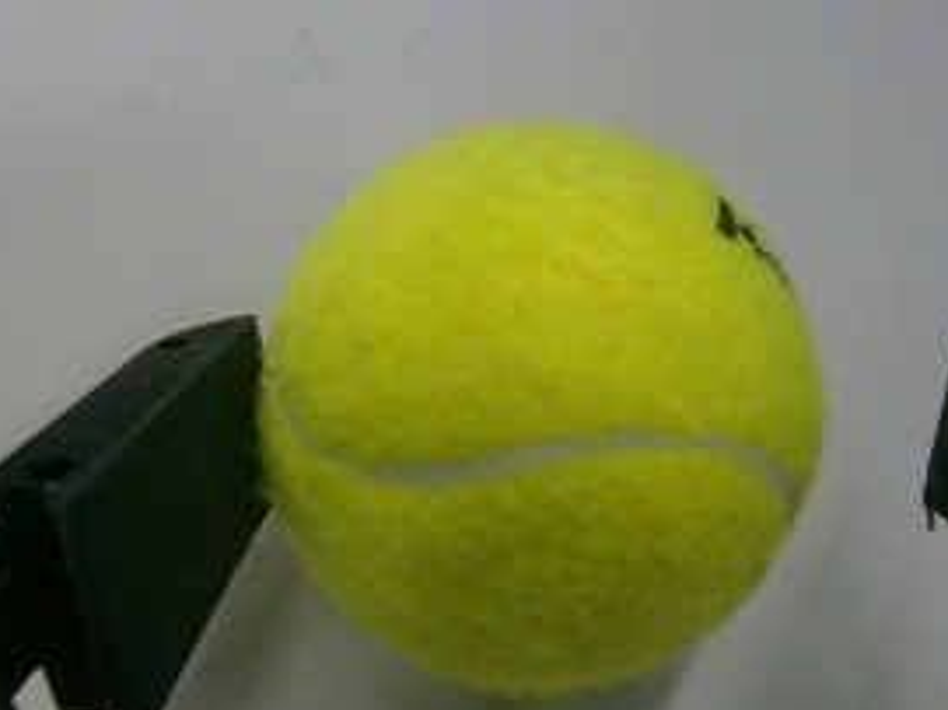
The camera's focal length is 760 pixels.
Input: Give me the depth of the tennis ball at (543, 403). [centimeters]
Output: 6.4
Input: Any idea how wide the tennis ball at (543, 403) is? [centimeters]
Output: 5.6
